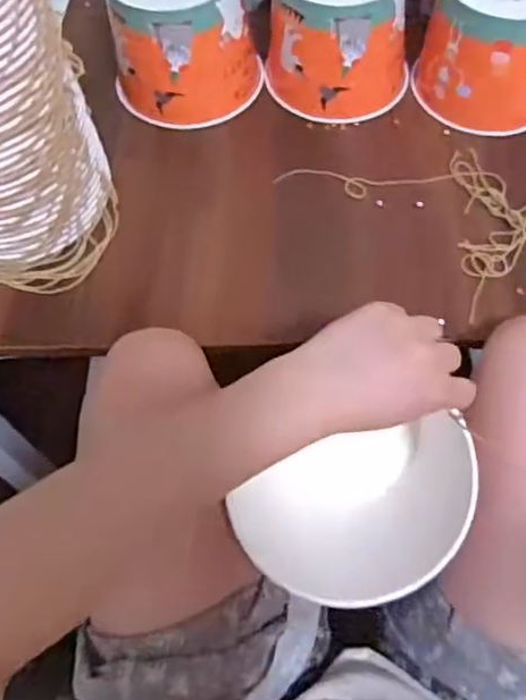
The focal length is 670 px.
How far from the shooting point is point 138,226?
0.65 m

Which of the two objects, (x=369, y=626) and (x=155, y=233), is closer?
(x=369, y=626)

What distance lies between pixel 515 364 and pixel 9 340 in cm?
41.8

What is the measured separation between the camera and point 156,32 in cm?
61.2

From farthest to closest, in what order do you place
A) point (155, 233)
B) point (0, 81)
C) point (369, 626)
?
1. point (155, 233)
2. point (369, 626)
3. point (0, 81)

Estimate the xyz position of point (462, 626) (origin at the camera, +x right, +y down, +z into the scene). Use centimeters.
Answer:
(14.5, 19.3, 50.5)

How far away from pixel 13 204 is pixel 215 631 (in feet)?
1.21

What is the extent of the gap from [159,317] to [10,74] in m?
0.23

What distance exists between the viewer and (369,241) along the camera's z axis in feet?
2.05

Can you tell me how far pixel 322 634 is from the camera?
1.926 ft

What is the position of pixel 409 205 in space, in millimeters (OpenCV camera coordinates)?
(145, -144, 635)

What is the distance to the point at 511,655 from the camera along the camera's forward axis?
48.4 cm

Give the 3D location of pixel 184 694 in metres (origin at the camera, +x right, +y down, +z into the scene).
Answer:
(-0.047, 0.218, 0.490)

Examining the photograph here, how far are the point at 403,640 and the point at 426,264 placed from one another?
30.8 centimetres

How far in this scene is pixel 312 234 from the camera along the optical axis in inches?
24.64

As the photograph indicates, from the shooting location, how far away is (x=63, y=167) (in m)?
0.57

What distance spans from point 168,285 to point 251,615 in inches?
10.89

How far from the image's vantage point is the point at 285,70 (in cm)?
66.6

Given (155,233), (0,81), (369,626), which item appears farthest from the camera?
(155,233)

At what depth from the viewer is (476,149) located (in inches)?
26.13

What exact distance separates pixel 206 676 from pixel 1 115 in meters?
0.42

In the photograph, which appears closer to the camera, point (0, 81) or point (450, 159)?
point (0, 81)
